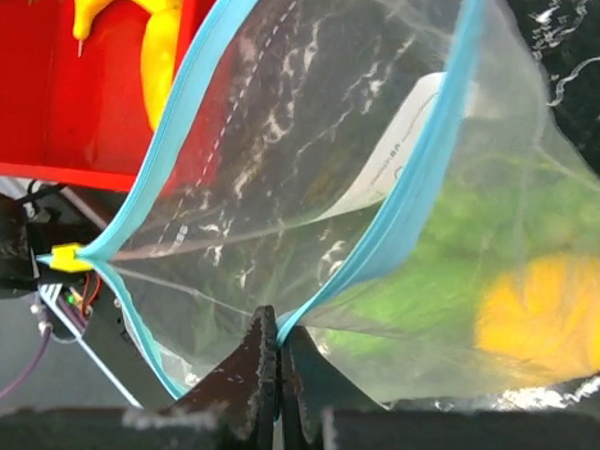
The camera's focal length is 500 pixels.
> what is distance of the surface at (80, 226) to the camera
(Unit: cm) Don't use digits.
fifty-one centimetres
> Give the range difference of the surface at (266, 119) relative to the surface at (591, 303). (Unit: cm) Don't use digits.
eleven centimetres
> the depth at the surface at (426, 68)? (Unit: cm) Don't use digits.
thirty-six centimetres
> The surface at (318, 42) is how far from the camera? (Unit: cm) Don't use digits.
forty centimetres
> Taking depth into account, what's the distance between the surface at (591, 303) and the surface at (96, 105)? (Unit: cm) Don't use digits.
forty-eight centimetres
> How far into the scene is the surface at (96, 105), counting from the camera? (Unit: cm) Don't use digits.
fifty-three centimetres
> Could you estimate how far the surface at (69, 375) is from the camera? (Unit: cm) Don't use digits.
fifty-three centimetres
> How much is the distance from the surface at (318, 42) to the surface at (266, 119)? (Unit: cm) Don't use digits.
seven centimetres
